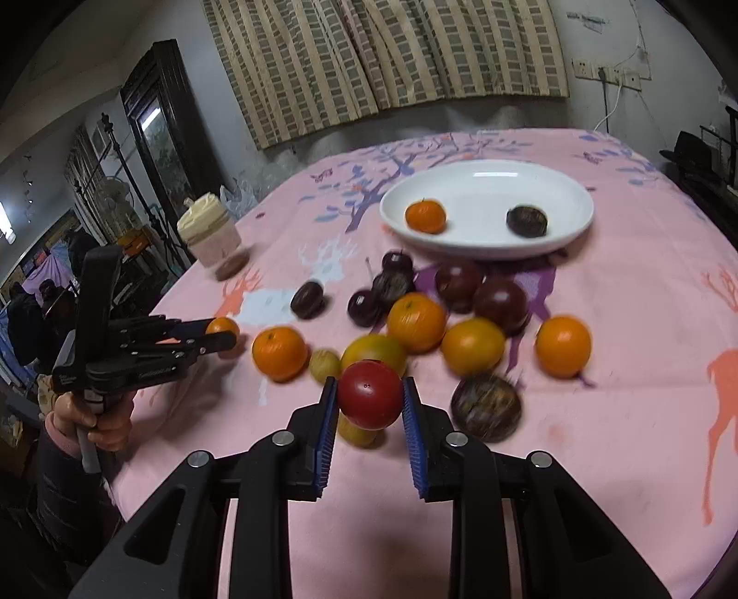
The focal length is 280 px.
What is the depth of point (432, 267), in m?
0.267
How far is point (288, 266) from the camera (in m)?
0.356
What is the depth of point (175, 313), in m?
0.369
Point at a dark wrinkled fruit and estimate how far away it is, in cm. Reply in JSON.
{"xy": [527, 221], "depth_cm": 23.6}
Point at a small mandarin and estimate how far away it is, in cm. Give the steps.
Location: (425, 215)
Edge pixels: (404, 217), (446, 217)
Size in the image = 446 - 404 = 42 px
Physical size ≈ 4.4 cm
Distance from the camera = focal length * physical size / size in the image = 280 * 4.4 / 42 = 29.3 cm
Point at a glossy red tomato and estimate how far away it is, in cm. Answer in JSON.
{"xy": [371, 394], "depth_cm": 10.7}
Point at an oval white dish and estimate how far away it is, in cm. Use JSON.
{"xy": [489, 184], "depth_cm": 35.3}
